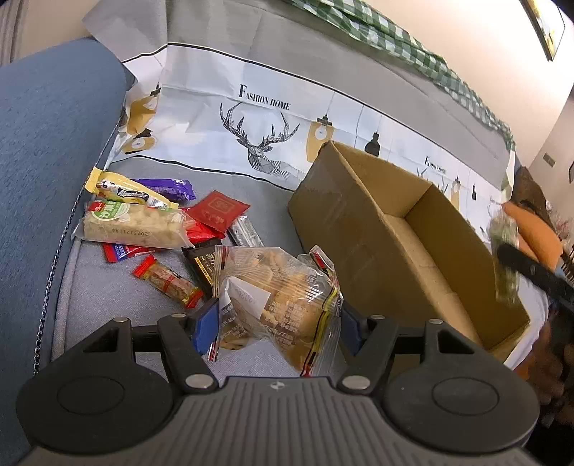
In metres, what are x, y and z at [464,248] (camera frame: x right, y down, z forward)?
(0.347, 0.016, 0.412)

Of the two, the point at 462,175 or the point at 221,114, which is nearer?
the point at 221,114

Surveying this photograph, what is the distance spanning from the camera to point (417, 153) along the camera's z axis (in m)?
0.730

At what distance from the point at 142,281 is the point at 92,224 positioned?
80 millimetres

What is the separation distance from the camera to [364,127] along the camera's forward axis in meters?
0.630

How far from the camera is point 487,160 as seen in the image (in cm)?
89.2

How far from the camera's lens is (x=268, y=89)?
51.1 cm

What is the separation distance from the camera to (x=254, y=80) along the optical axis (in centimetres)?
48.6

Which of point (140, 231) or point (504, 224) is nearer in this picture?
point (504, 224)

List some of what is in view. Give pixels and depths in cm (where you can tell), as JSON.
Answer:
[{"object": "clear wrapped pastry packet", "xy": [283, 297]}, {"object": "grey sofa seat", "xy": [107, 286], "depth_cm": 21.7}]

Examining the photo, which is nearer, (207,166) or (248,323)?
(248,323)

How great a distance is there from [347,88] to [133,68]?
18.83 inches

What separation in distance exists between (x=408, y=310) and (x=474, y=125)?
99.0cm

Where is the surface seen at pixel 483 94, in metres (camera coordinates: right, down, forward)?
(0.913, -0.649, 0.793)

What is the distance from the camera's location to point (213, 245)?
0.990 ft

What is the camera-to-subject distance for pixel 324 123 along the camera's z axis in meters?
0.591

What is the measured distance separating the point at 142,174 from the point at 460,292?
573mm

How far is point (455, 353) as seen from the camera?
7.0 cm
